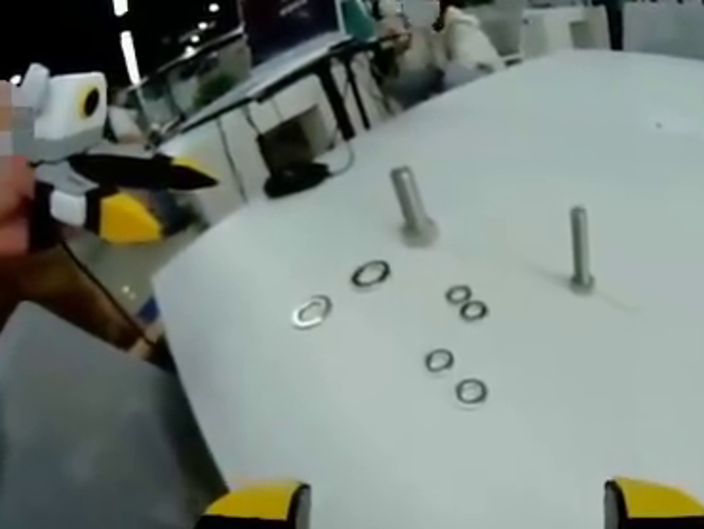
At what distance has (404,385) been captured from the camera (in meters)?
0.235

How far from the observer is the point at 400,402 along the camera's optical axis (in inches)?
8.93

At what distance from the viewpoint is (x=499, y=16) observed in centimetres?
254.4

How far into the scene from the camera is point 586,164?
367mm

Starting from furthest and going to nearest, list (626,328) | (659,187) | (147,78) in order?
(147,78) → (659,187) → (626,328)

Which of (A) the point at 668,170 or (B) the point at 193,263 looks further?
(B) the point at 193,263

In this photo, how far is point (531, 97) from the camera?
0.617m

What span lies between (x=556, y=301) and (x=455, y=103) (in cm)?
58.9

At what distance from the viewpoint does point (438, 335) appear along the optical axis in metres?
0.257

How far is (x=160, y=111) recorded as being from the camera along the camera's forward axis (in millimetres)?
4268

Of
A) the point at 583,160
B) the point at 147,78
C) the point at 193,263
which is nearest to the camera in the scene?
the point at 583,160

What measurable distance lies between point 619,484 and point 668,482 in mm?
96

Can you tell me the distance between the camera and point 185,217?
3619 millimetres

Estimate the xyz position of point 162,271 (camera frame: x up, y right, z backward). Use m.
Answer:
(-0.003, -0.300, -0.587)

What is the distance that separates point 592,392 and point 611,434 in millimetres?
28

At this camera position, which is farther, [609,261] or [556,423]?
[609,261]

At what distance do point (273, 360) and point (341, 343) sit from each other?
5.9 cm

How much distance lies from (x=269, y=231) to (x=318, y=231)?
92 mm

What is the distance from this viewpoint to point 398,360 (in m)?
0.254

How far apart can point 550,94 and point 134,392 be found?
74.4 cm

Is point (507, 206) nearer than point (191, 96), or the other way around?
point (507, 206)

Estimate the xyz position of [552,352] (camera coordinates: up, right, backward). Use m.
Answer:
(-0.050, 0.115, -0.208)

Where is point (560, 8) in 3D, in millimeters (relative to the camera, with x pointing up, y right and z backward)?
(2359, 1656, -2709)
